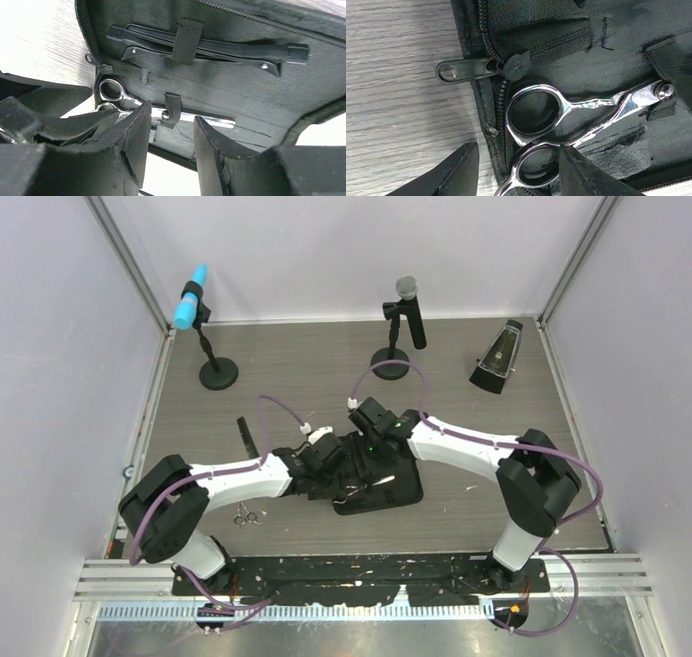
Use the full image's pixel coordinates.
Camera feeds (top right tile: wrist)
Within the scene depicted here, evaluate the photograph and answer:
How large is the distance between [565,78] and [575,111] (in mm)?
17

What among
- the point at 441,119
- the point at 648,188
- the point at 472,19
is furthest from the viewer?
the point at 648,188

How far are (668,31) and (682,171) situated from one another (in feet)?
0.293

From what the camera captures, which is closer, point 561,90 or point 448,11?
point 448,11

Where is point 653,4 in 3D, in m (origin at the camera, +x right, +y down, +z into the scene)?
(0.055, -0.039, 0.135)

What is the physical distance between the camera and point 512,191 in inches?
6.27

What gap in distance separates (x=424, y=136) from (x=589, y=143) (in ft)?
0.257

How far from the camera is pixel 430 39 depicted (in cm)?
12.5

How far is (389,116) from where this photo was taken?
13.3 centimetres

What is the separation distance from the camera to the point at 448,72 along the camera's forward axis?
0.426ft

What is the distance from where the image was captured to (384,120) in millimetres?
133

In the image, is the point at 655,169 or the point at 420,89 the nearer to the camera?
the point at 420,89

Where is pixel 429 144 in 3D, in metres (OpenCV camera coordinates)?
(-0.039, 0.020, 0.143)

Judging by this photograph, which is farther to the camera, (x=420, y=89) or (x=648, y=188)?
(x=648, y=188)

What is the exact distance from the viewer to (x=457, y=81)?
128mm

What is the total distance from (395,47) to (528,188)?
8.8cm

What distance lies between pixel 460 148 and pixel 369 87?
42mm

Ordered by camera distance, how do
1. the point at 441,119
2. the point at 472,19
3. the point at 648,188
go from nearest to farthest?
the point at 472,19 → the point at 441,119 → the point at 648,188

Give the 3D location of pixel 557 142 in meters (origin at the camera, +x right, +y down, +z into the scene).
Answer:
(0.018, 0.021, 0.154)

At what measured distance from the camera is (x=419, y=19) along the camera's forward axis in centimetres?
12.1

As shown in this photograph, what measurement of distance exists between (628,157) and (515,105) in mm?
69

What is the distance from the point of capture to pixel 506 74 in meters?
0.127

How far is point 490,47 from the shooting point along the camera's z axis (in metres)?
0.123
